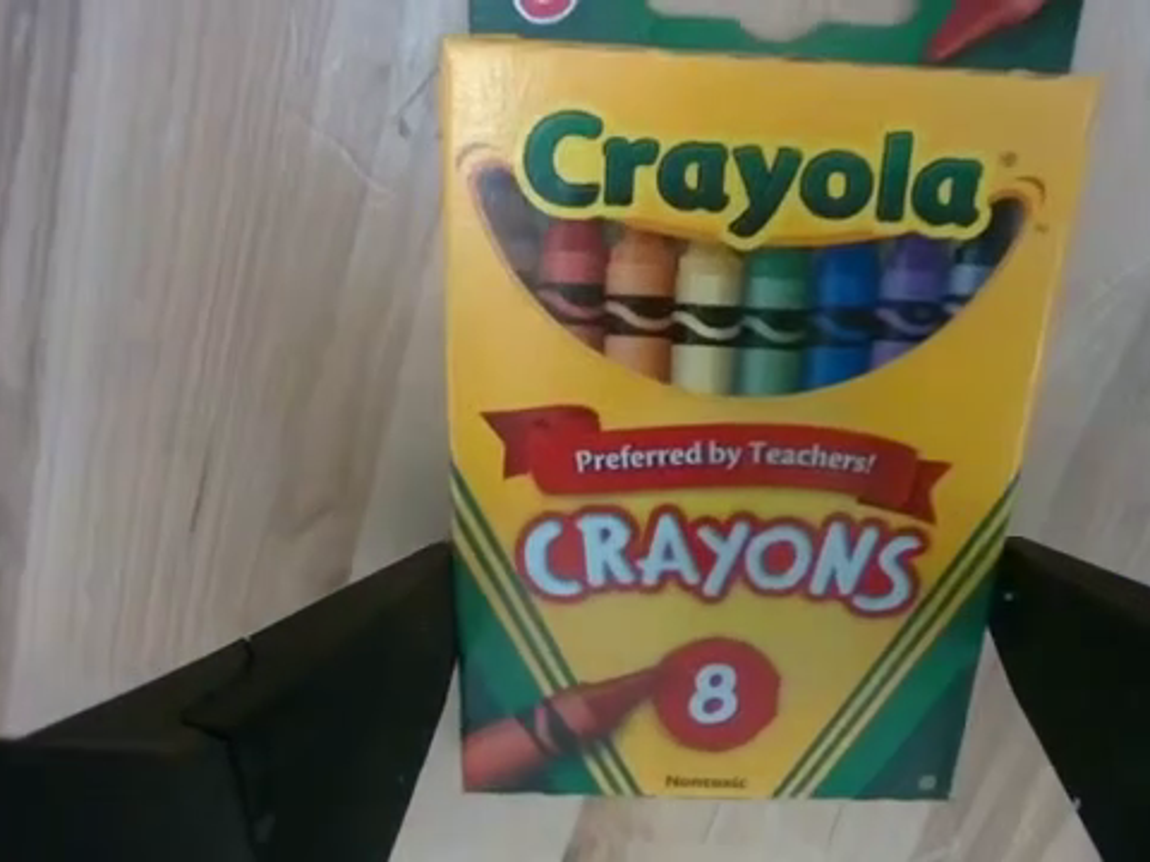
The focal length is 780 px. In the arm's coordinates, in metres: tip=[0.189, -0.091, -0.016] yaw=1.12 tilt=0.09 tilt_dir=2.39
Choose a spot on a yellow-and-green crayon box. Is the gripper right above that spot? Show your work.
Yellow-and-green crayon box: pixel (743, 456)
Spot straight below the gripper: (735, 573)
Offset right in the picture ~ 0.000 m
Offset up in the picture ~ 0.021 m
Picture right, in the arm's axes = (cos(yaw), sin(yaw)) = (cos(1.12), sin(1.12)) = (0.436, 0.900)
Picture up, in the arm's axes = (-sin(yaw), cos(yaw)) = (-0.900, 0.436)
Move = offset right * picture right + offset up * picture up = 0.000 * (0.436, 0.900) + 0.021 * (-0.900, 0.436) = (-0.019, 0.009) m
Target = tip + move = (0.189, -0.091) + (-0.019, 0.009) = (0.170, -0.082) m
Distance to move = sqrt((-0.019)**2 + 0.009**2) = 0.021 m
Lined up (within 0.02 m)? 0.021 >= 0.02, so no
